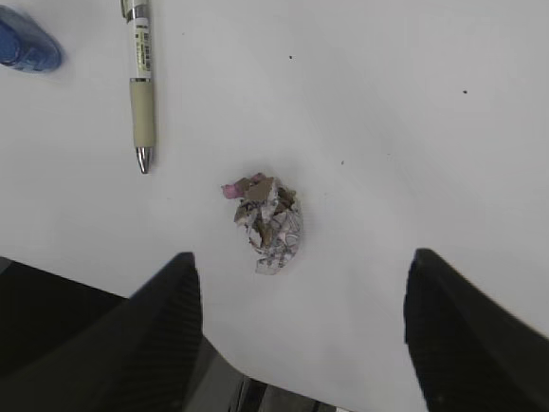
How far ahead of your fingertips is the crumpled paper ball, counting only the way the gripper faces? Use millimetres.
130 millimetres in the pointing direction.
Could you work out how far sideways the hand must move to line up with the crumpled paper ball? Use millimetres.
Something like 16 millimetres left.
